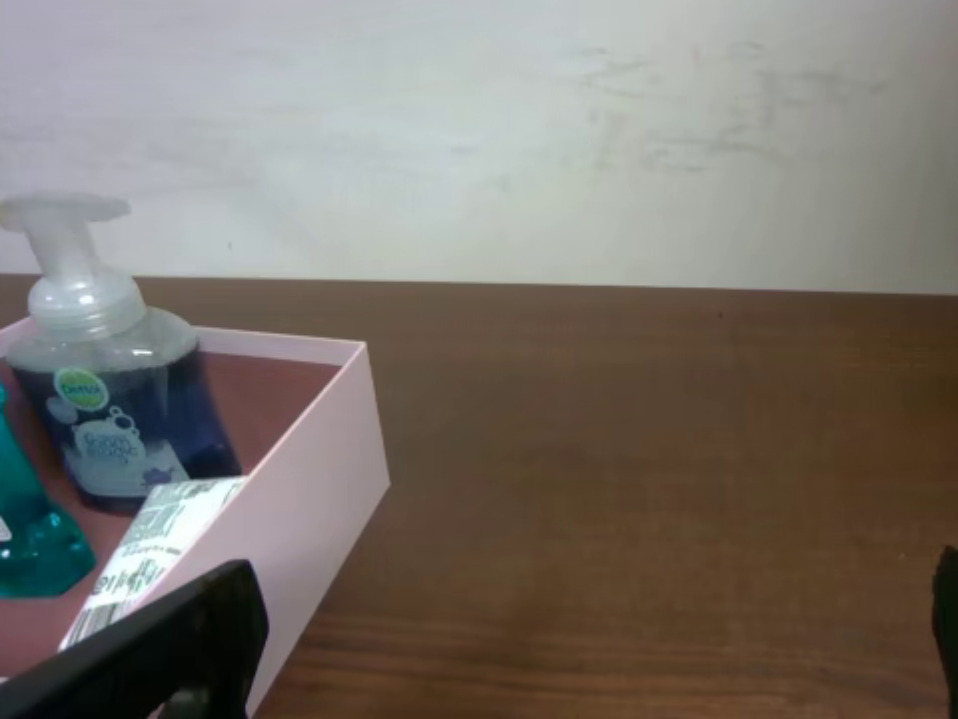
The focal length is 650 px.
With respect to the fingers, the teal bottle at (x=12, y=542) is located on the left.
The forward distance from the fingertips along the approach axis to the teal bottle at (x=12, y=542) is 0.148m.
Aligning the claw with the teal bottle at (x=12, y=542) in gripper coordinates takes 0.246m left and 0.119m down.
